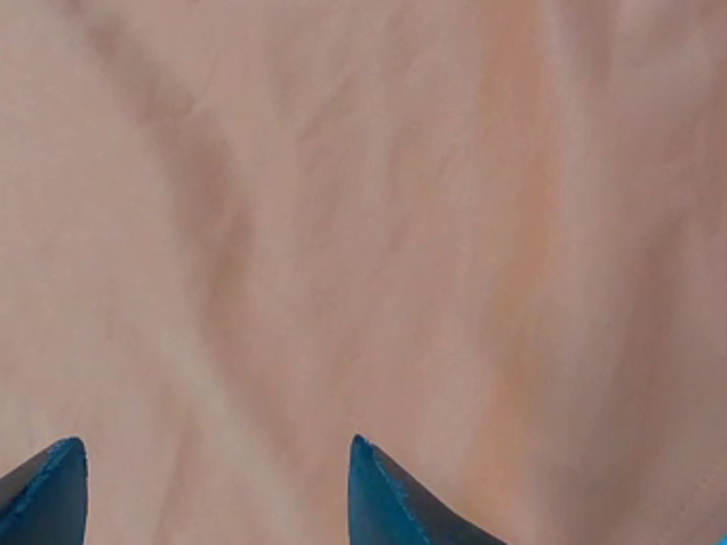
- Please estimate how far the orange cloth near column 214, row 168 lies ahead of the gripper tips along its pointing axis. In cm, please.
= 13.0
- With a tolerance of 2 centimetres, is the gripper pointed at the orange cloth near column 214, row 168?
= No
